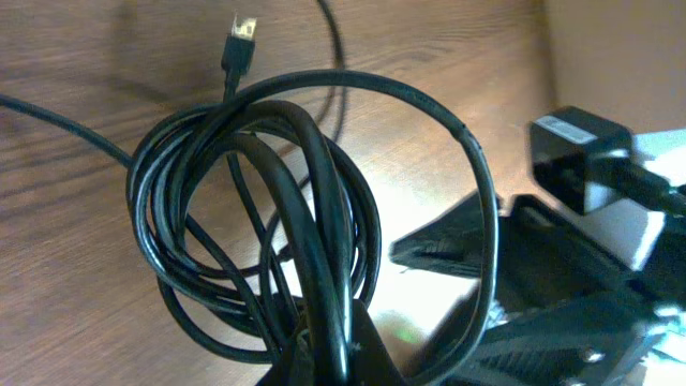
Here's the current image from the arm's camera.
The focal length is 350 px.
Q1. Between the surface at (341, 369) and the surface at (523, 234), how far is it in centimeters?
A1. 17.0 centimetres.

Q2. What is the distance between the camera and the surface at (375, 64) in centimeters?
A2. 34.6 centimetres.

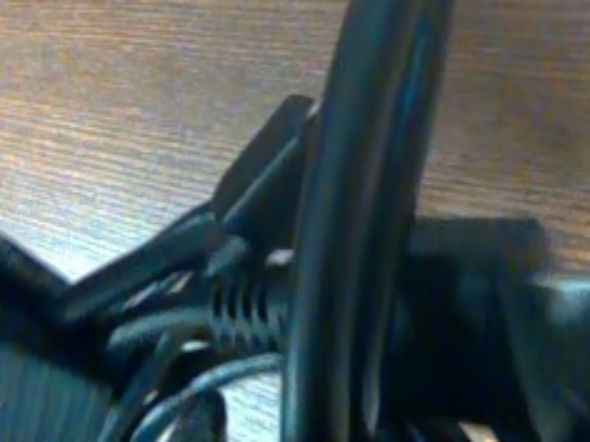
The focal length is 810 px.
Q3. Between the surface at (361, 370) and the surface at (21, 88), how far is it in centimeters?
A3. 21.4 centimetres.

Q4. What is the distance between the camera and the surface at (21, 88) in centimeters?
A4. 26.5 centimetres.

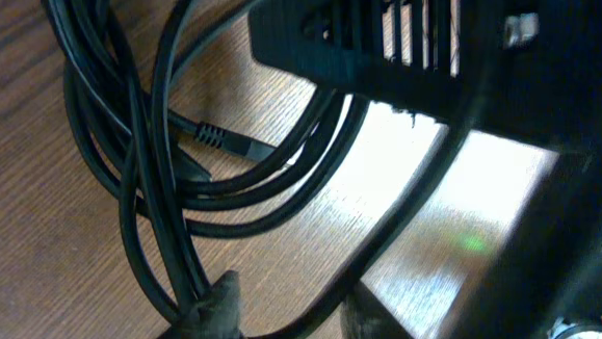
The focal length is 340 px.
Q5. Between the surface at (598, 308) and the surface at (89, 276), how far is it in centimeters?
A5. 33.5 centimetres.

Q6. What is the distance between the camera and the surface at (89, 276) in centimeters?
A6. 14.2 centimetres.

